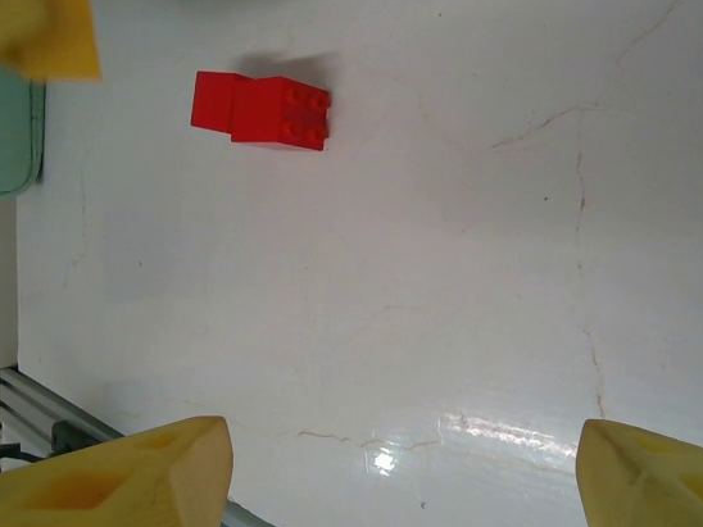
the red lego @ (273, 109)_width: 31 millimetres.
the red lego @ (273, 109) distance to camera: 244 millimetres.
